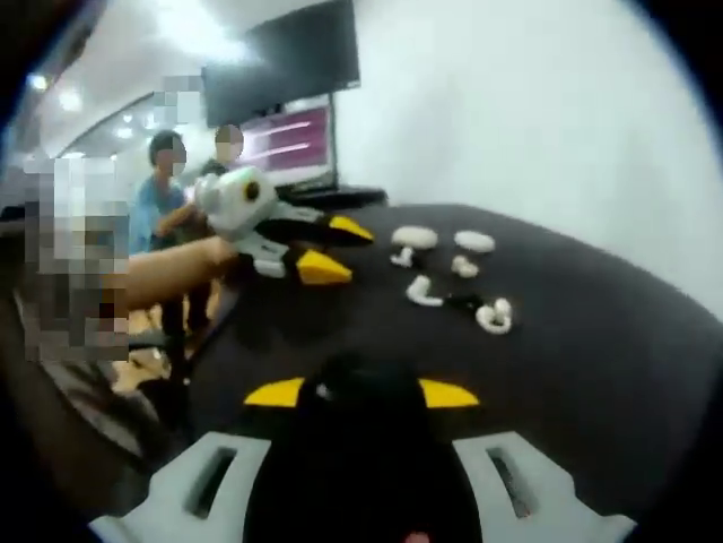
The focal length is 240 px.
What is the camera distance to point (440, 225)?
0.47 m

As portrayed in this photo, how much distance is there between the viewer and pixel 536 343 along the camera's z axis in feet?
0.44

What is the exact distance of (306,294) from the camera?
22.5 centimetres

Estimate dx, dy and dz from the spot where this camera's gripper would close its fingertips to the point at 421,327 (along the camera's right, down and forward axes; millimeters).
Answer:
(32, -16, 41)

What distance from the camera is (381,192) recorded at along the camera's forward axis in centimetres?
135.4

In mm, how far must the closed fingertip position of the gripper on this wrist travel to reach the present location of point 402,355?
21

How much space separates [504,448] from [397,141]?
4.328 feet

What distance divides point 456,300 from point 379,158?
1.38 m

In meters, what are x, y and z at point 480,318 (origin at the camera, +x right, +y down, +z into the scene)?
(0.089, 0.034, 0.163)

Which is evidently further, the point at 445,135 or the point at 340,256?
the point at 445,135

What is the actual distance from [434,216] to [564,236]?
33.2cm

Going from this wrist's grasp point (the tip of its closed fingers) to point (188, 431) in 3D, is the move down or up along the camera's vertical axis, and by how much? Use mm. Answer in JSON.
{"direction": "down", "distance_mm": 31}

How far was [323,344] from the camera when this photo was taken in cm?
15.7

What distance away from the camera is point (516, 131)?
1.573ft

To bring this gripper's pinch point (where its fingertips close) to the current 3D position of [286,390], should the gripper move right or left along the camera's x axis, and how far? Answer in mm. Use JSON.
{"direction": "left", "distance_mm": 42}

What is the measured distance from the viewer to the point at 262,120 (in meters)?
0.68

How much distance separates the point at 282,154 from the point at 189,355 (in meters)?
0.73

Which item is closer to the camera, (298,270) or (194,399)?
(194,399)

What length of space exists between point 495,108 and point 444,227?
479mm

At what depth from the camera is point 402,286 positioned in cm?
23.0

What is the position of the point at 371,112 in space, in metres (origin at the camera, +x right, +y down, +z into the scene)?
(0.059, -1.046, 1.309)

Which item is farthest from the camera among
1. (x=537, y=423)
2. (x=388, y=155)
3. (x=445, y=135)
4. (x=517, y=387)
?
(x=388, y=155)

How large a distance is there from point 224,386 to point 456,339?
156 millimetres

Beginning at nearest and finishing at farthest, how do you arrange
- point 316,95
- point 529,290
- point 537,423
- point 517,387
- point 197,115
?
point 537,423 → point 517,387 → point 529,290 → point 316,95 → point 197,115

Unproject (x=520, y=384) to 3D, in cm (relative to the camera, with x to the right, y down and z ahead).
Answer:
(9.1, 6.4, 10.6)

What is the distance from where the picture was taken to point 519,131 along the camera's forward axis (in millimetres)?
471

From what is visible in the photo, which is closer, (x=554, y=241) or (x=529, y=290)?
(x=529, y=290)
